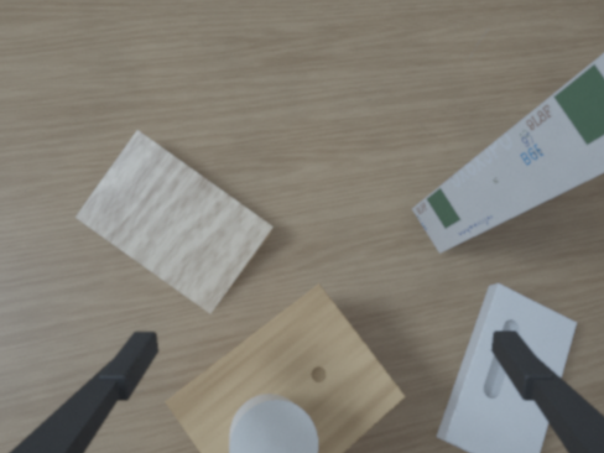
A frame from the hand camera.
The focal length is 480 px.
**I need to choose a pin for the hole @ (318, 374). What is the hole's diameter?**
0.6 centimetres

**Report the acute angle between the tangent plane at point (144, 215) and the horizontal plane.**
17°

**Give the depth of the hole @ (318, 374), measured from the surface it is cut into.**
0.3 centimetres

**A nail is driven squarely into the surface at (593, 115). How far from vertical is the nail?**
90°

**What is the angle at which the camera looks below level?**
73°

